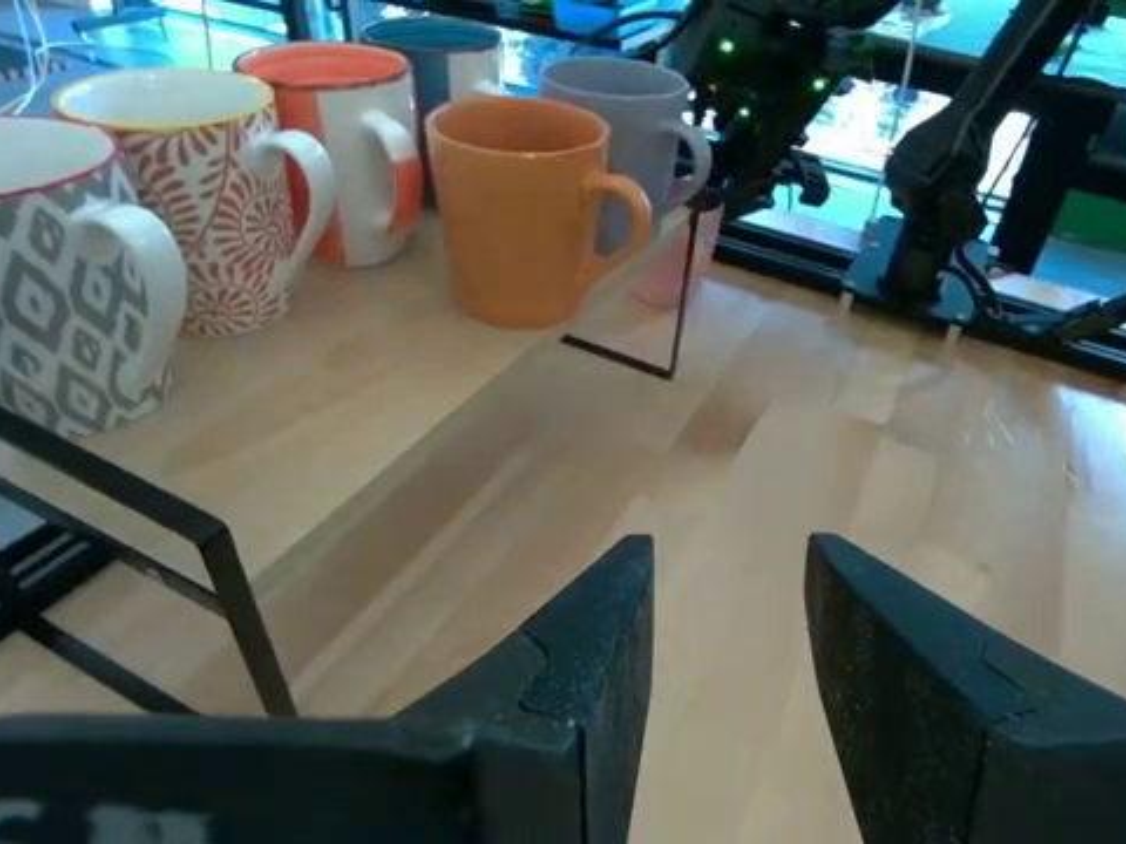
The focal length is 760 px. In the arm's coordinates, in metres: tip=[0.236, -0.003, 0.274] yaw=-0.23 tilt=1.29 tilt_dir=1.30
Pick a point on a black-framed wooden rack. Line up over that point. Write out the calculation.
Black-framed wooden rack: at (369, 446)
Spot straight below the gripper: below the image
Offset right in the image ≈ -0.117 m
Offset up in the image ≈ 0.178 m
Image right, in the arm's axes = (cos(yaw), sin(yaw)) = (cos(-0.23), sin(-0.23)) = (0.974, -0.228)
Image up, in the arm's axes = (-sin(yaw), cos(yaw)) = (0.228, 0.974)
Move = offset right × image right + offset up × image up = -0.117 × (0.974, -0.228) + 0.178 × (0.228, 0.974) = (-0.073, 0.200) m
Target = tip + move = (0.236, -0.003) + (-0.073, 0.200) = (0.163, 0.197) m
Distance to move = √((-0.073)² + 0.200²) = 0.213 m
Lined up to begin with (within 0.02 m)? 0.213 ≥ 0.02, so no
